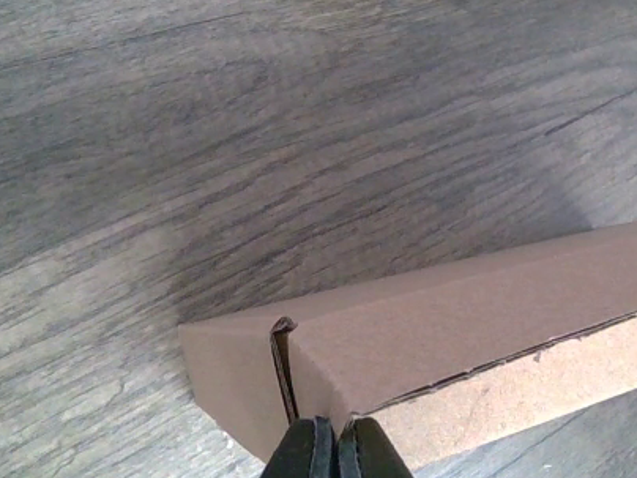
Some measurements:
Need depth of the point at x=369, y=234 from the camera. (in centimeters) 26.0 cm
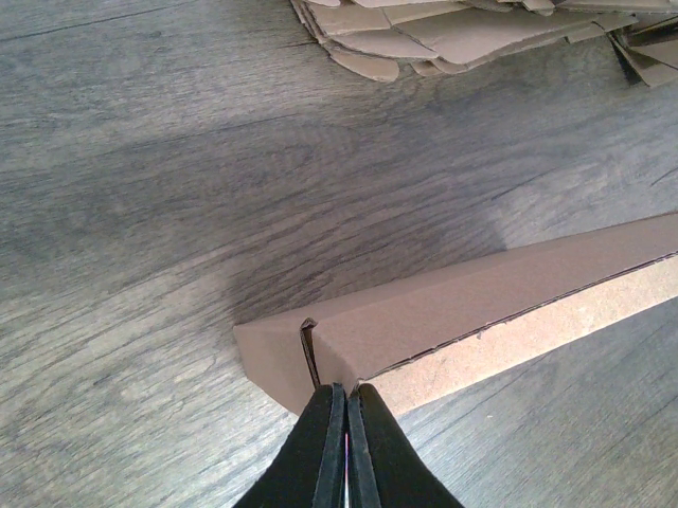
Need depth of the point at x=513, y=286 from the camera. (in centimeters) 14.4 cm
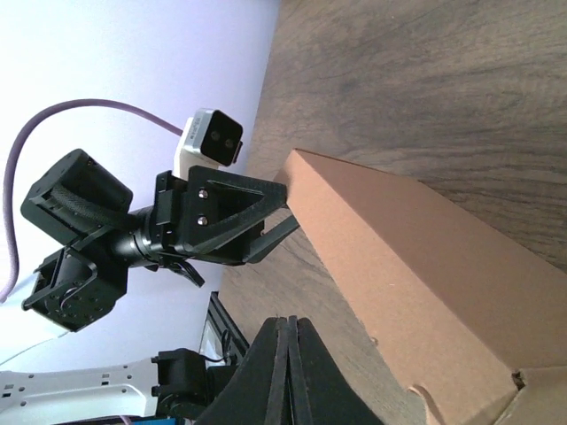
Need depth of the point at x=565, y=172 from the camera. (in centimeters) 21.2 cm
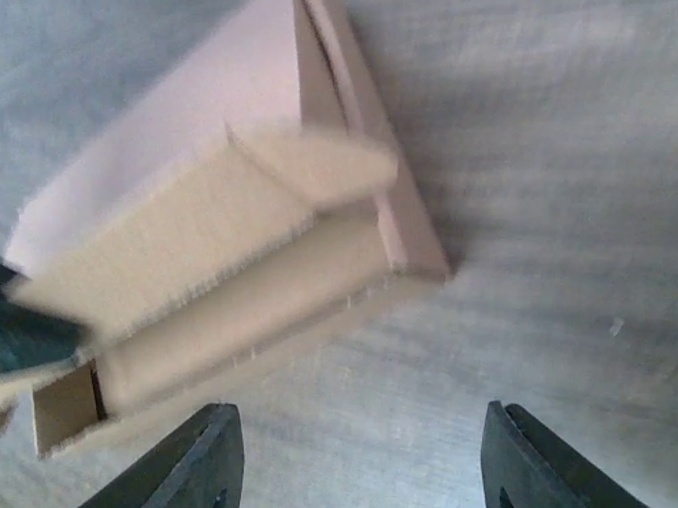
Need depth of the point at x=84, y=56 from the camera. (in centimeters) 35.3 cm
